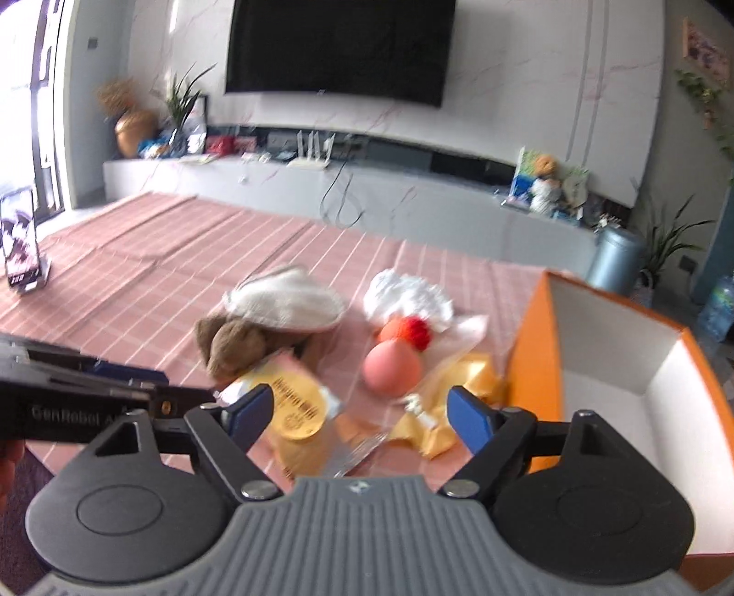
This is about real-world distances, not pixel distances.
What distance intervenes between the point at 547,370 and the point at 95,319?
0.488 m

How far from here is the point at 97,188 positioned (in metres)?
1.911

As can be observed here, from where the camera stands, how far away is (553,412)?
168mm

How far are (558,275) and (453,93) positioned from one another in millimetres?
1536

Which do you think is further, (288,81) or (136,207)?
(288,81)

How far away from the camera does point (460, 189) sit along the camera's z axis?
158.4 cm

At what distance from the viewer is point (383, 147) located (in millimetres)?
1682

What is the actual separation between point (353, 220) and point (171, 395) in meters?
1.585

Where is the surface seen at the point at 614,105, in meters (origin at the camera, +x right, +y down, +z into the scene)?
(1.319, -1.061, 1.186)

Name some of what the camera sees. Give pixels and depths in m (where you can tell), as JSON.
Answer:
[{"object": "packet", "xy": [294, 404], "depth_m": 0.249}, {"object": "stand", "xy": [38, 282]}, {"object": "grey TV console", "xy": [413, 201], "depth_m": 1.538}, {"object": "orange box", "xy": [537, 339]}]

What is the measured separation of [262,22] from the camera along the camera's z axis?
131.2cm

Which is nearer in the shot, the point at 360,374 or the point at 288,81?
the point at 360,374

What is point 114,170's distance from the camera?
181.4 centimetres

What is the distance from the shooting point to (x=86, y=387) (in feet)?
0.326

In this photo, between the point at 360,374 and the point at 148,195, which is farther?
the point at 148,195

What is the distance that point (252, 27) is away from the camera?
1333 mm

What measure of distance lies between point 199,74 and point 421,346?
2.248m

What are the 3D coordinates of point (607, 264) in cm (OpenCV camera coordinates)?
(110.3, -19.9, 125.3)
